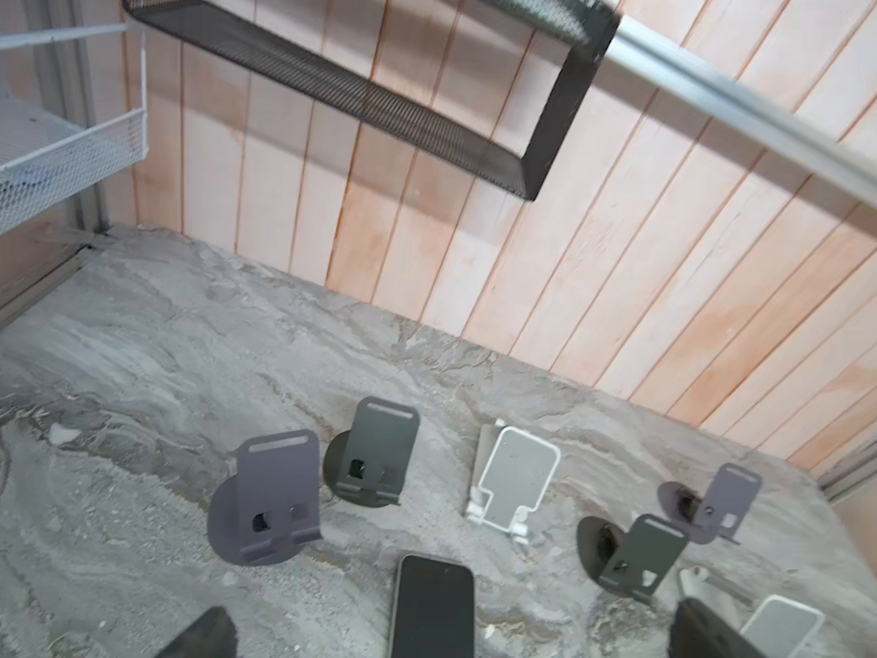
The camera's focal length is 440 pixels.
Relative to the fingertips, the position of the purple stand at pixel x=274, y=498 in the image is higher.
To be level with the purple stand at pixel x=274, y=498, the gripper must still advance 19.5 cm.
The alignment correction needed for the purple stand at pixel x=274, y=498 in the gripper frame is 12.7 cm to the left and 13.4 cm down.
